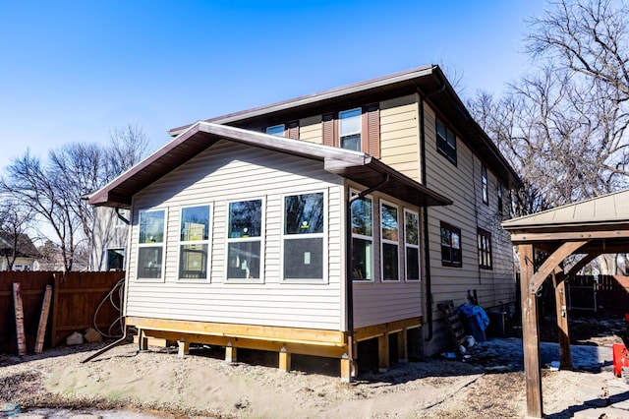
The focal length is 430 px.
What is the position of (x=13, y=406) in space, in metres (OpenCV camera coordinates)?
(-4.30, 2.81, 6.07)

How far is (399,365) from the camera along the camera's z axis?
833cm

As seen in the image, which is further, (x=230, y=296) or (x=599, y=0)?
(x=599, y=0)

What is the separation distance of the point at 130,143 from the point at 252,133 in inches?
987

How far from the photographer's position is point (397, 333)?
8.84m

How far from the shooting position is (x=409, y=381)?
707 centimetres

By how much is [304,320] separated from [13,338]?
22.4 feet

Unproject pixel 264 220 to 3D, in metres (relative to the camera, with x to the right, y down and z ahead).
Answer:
(-0.89, 0.20, 7.66)

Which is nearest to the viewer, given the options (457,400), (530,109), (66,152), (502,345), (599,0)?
(457,400)

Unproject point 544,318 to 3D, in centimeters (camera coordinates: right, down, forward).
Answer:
(856, 404, 1580)

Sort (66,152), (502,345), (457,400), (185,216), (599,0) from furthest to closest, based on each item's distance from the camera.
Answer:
(66,152)
(599,0)
(502,345)
(185,216)
(457,400)

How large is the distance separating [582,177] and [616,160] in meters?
4.25

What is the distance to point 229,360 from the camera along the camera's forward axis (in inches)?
313

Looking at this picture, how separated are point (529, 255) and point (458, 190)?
6592mm

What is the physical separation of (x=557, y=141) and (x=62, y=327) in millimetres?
19041

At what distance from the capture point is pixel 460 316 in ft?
35.8

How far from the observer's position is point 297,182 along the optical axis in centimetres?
745

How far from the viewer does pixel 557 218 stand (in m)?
5.30

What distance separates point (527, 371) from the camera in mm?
5227

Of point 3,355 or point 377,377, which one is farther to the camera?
point 3,355

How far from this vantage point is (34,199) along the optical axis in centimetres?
2742

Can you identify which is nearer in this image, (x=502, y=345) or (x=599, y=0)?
(x=502, y=345)

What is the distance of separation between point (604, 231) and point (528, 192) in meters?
12.3
